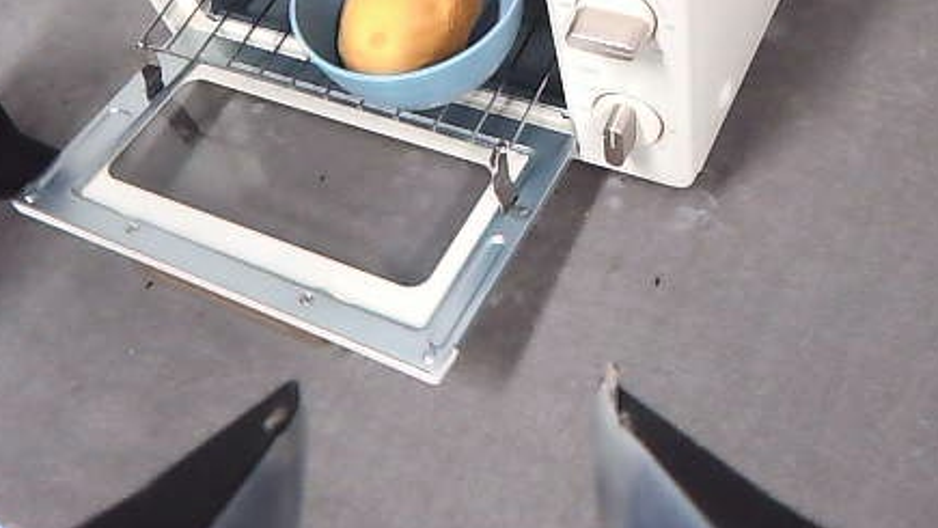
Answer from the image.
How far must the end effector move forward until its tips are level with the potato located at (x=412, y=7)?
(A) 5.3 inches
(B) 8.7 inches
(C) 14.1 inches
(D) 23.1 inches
C
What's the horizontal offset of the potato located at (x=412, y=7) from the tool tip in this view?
left 0.7 inches
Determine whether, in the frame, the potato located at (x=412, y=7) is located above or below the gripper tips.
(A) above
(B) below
A
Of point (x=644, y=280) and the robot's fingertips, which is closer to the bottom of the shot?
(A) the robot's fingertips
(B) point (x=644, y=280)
A
